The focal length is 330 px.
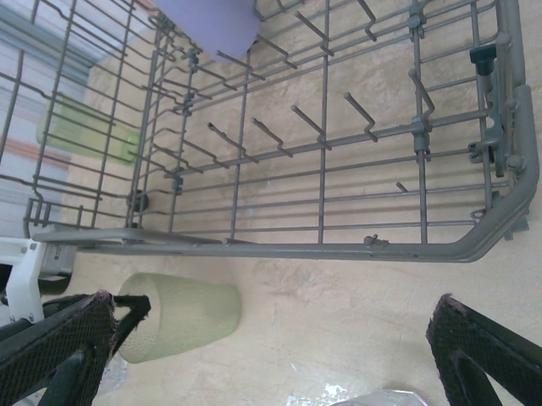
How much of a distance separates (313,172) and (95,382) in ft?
0.975

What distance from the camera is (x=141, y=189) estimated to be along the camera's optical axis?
1.798 ft

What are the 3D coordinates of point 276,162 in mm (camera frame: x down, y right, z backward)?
(-45, 9, -395)

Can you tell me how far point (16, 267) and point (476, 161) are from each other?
1.207 feet

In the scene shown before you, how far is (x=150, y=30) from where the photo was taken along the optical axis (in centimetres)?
67.5

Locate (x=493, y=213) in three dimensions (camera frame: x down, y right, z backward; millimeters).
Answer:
(5, 86, -127)

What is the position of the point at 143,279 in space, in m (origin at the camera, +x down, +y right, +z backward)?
(0.072, -0.115, -0.304)

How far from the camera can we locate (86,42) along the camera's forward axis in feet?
2.563

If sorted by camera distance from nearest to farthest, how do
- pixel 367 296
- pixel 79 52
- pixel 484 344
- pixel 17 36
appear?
pixel 484 344
pixel 367 296
pixel 17 36
pixel 79 52

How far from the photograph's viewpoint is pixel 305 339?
0.325 metres

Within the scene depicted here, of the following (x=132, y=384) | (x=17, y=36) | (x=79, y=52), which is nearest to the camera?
(x=132, y=384)

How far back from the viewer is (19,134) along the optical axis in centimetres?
73.4

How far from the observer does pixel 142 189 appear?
503 millimetres

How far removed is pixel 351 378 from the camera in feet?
0.956

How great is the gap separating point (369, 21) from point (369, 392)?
1.207ft

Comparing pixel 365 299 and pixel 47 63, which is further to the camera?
pixel 47 63

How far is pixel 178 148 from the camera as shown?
50.9 cm

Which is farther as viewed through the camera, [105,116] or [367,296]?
[105,116]

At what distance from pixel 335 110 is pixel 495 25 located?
15.5cm

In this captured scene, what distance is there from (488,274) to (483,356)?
0.710ft

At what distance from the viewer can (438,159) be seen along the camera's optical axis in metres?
0.290

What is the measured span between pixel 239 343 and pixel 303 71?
1.068 ft

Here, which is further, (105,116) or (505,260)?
(105,116)
